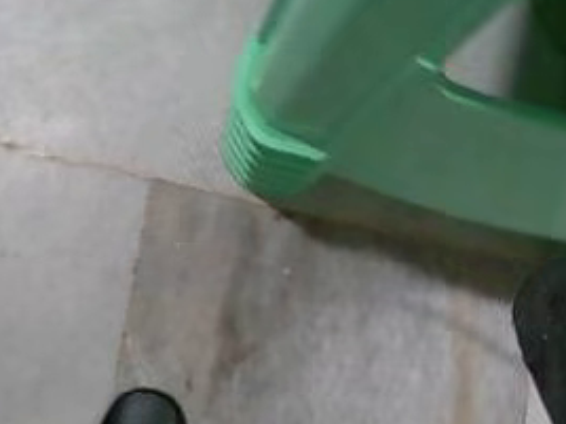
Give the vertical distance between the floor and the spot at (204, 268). It's 0.0 cm up.
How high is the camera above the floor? It's 67.4 cm up.
